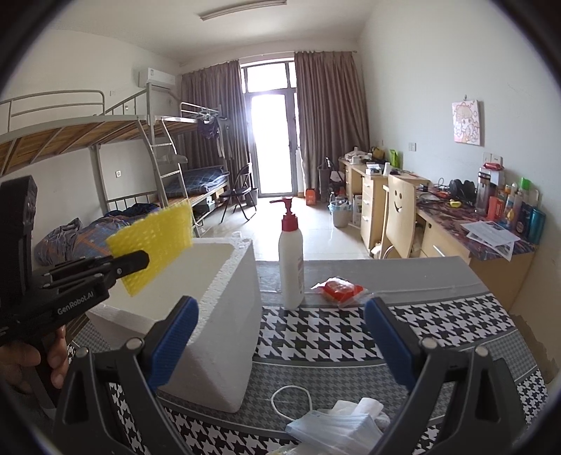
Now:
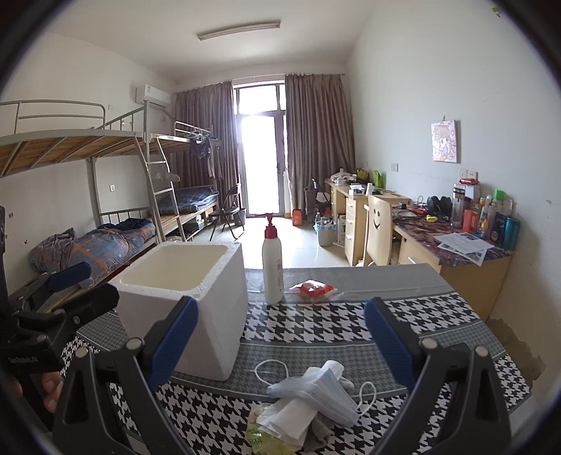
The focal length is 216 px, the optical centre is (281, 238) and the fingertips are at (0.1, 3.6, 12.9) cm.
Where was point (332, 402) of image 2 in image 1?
[366, 451]
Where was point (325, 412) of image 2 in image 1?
out of view
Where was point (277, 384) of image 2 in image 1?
[299, 423]
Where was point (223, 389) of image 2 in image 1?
[233, 422]
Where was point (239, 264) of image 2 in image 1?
[250, 267]
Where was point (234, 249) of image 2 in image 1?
[243, 249]
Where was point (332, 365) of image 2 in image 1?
[368, 403]
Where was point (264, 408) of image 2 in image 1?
[285, 452]
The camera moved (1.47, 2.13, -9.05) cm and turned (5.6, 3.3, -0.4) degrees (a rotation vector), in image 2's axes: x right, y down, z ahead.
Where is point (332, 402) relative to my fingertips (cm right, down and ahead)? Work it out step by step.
In image 1: (366, 451)
Lens distortion: too large to triangulate
Depth ≈ 17.9 cm
Right of the camera ≈ 5.6 cm
Down from the camera ≈ 17.8 cm
From the fingertips = (right, down, depth) - fingertips = (5.6, 17.8, 17.9) - (0.1, 3.6, 12.9) = (5.5, 14.2, 5.0) cm
Between the fingers? no
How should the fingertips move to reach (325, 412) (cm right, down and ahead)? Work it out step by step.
In image 1: out of view, so can't triangulate
Depth ≈ 17.4 cm
Right of the camera ≈ 4.8 cm
Down from the camera ≈ 19.0 cm
From the fingertips = (right, down, depth) - fingertips = (4.8, 19.0, 17.4) - (0.1, 3.6, 12.9) = (4.7, 15.4, 4.5) cm
Between the fingers? no
